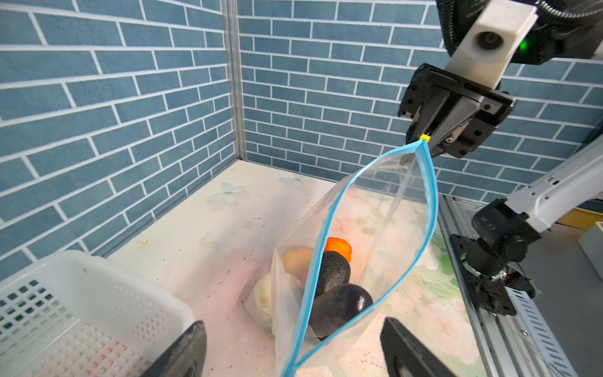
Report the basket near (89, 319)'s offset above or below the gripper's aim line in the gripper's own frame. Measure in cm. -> 21.2 centimetres down
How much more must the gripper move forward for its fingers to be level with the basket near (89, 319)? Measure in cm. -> Around 16.6 centimetres
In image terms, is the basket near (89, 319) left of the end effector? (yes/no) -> Yes
